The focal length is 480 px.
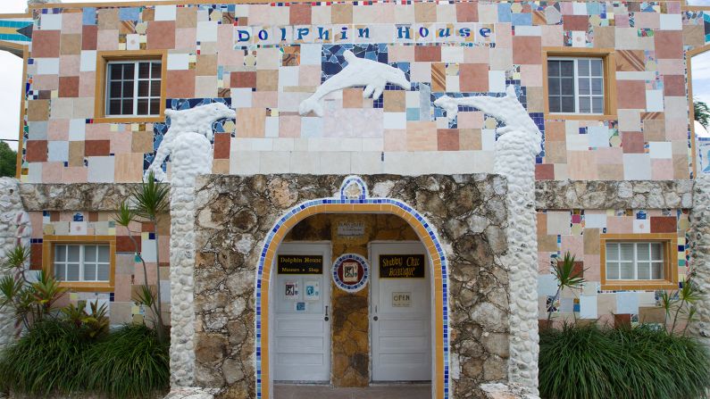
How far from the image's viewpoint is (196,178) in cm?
623

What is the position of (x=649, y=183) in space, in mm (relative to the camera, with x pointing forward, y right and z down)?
(7062, 4330, -236)

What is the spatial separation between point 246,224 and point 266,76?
230cm

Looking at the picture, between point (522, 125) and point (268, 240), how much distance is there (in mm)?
3966

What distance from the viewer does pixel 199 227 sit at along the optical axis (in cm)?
612

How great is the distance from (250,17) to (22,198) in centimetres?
440

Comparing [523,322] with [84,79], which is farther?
[84,79]

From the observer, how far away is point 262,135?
22.7 feet

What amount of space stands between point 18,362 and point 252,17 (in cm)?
583

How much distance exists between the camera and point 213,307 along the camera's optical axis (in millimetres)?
6043

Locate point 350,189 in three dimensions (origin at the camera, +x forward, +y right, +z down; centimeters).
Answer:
(613, -6, -13)

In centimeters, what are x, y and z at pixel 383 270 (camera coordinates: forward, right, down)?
(778, 46, 116)

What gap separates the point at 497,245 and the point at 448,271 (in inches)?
27.6

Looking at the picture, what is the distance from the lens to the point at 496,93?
6996mm

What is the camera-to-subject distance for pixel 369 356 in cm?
757

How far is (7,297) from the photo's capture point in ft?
22.5

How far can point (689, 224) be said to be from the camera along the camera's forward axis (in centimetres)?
715

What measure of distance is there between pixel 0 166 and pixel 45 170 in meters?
13.1

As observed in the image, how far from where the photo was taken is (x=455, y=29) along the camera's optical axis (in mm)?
7074

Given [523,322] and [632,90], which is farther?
[632,90]
